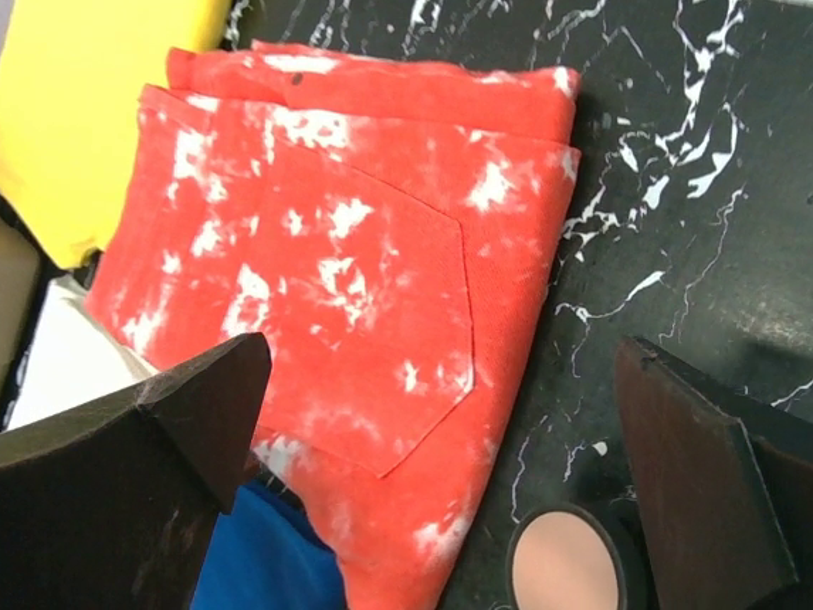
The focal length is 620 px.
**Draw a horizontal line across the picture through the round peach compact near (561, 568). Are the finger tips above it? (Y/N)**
Y.

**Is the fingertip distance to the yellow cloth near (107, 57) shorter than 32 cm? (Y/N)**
N.

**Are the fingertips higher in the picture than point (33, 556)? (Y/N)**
Y.

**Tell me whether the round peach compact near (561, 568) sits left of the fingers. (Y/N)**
N.

